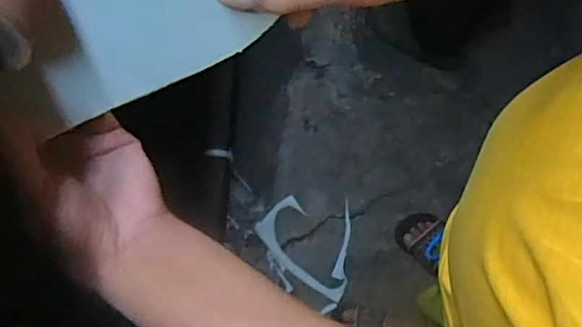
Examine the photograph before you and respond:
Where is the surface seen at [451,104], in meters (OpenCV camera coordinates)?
(0.380, -0.138, 1.286)

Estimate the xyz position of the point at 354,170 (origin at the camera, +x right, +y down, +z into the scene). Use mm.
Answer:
(151, 17, 1298)

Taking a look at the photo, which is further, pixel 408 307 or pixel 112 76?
pixel 408 307

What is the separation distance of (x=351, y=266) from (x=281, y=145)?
32.2 cm

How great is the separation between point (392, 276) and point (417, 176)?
241mm

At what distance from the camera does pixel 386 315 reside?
1.21m

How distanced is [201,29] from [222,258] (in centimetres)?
14.4

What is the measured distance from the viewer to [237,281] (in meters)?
0.33

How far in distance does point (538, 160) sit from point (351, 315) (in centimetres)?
97.9

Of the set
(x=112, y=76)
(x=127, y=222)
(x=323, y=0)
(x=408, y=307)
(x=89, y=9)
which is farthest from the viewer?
(x=408, y=307)

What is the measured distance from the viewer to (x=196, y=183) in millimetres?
1246

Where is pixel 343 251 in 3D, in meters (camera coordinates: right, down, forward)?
(0.120, 0.200, 1.252)

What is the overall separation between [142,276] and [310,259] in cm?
93.7

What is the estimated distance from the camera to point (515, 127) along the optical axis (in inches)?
13.89

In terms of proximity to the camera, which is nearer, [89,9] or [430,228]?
[89,9]

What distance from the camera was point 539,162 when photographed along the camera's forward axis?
1.005ft

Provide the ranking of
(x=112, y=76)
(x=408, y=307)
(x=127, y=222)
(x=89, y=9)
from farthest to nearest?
(x=408, y=307)
(x=127, y=222)
(x=112, y=76)
(x=89, y=9)

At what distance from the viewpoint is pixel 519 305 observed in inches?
11.97

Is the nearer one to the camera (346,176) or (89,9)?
(89,9)

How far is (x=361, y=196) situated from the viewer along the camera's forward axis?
1.29 metres

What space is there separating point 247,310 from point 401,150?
1021 mm

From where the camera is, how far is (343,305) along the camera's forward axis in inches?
48.35

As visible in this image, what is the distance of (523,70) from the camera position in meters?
1.25
